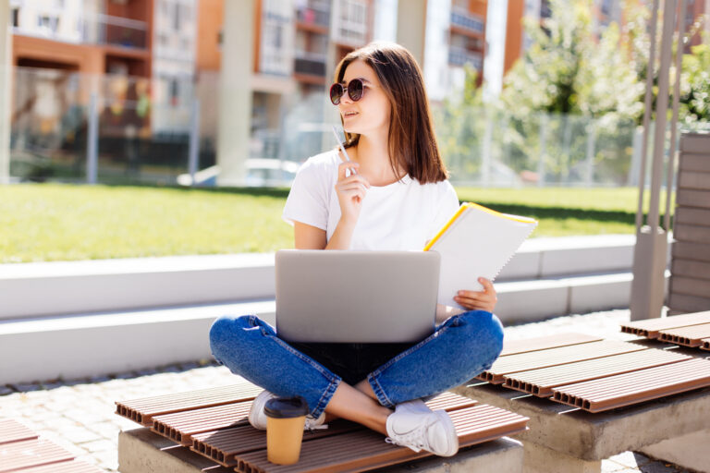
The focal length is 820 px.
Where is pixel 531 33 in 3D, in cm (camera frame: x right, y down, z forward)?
(633, -729, 2953)

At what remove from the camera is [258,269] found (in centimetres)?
582

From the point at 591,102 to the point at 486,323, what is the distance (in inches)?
994

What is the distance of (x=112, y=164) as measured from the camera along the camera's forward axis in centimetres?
1491

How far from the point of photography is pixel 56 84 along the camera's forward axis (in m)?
14.4

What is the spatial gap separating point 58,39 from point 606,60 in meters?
18.7

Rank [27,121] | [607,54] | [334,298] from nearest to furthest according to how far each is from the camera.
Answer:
[334,298] → [27,121] → [607,54]

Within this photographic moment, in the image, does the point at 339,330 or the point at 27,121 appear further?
the point at 27,121

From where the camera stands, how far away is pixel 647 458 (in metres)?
3.81

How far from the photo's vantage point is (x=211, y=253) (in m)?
6.78

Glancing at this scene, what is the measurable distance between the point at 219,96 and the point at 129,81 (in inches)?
80.5

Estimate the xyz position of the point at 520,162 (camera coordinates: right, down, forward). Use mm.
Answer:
(4221, -1903, 21016)

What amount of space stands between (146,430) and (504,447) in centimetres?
120

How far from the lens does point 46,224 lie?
7.84 m

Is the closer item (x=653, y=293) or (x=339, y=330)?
(x=339, y=330)

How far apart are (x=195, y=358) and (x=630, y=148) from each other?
19514mm

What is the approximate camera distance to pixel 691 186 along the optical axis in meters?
6.07

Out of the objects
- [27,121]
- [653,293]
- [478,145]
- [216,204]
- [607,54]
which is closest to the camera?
[653,293]

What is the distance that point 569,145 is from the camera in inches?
859

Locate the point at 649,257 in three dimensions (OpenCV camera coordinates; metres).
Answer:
(2.08, 0.15, 5.81)

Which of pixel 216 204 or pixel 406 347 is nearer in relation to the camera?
pixel 406 347

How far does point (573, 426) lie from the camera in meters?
2.90

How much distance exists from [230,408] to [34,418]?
1.69 meters
